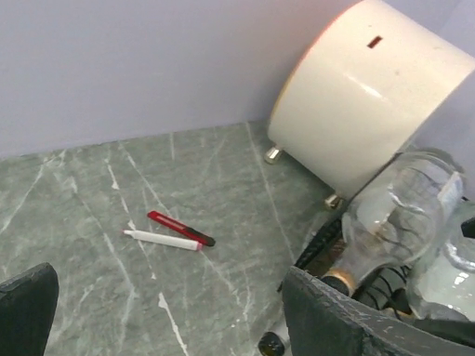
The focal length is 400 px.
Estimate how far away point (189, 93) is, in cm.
63.6
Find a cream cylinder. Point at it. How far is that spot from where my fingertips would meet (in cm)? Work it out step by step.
Where the fingertips would meet: pixel (168, 272), depth ≈ 14.9 cm
Cream cylinder: pixel (378, 72), depth ≈ 48.0 cm
Forward = object depth - fingertip depth = 48.0 - 14.9 = 33.1 cm
Right of the fingertips ≈ 24.0 cm
Down from the fingertips ≈ -20.2 cm
Total distance = √(forward² + right² + down²) = √(33.1² + 24.0² + (-20.2)²) = 45.6 cm
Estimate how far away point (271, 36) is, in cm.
61.2
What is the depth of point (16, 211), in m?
0.53
